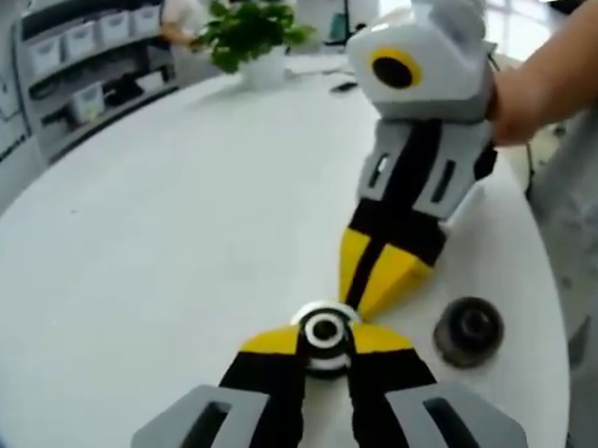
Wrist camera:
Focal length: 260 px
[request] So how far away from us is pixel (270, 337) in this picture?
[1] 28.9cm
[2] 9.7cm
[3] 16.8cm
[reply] [2] 9.7cm
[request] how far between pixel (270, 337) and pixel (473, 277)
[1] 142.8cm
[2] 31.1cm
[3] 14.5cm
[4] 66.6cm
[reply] [3] 14.5cm
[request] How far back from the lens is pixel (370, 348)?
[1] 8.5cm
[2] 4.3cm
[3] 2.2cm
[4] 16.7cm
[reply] [1] 8.5cm
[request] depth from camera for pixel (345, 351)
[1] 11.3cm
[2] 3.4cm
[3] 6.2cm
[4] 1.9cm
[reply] [1] 11.3cm
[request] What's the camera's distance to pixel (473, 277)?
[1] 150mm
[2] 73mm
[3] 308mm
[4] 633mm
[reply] [1] 150mm
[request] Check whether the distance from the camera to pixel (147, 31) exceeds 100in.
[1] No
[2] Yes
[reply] [1] No
